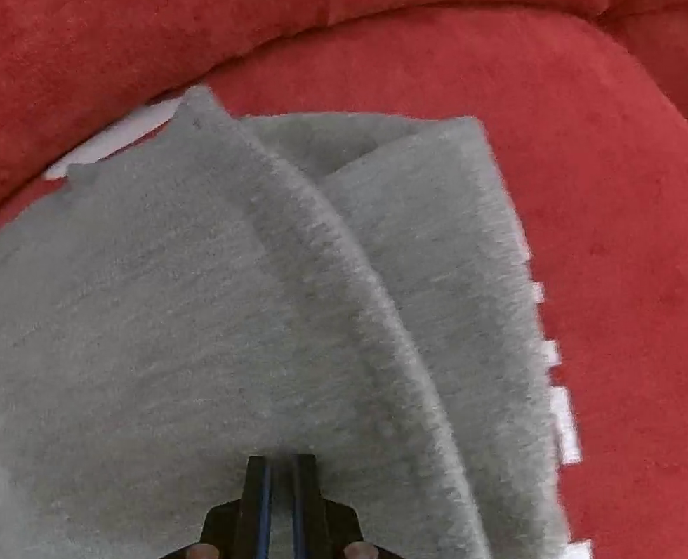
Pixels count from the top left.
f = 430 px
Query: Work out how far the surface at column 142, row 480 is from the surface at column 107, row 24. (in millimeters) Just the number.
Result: 185
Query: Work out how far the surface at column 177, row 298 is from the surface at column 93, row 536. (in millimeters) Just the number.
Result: 93
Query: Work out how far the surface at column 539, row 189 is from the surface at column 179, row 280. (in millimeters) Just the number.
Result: 143
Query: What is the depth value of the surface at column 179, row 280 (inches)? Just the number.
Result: 5.7
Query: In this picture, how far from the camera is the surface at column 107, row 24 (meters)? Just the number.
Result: 0.144
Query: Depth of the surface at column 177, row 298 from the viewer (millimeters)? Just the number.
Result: 142
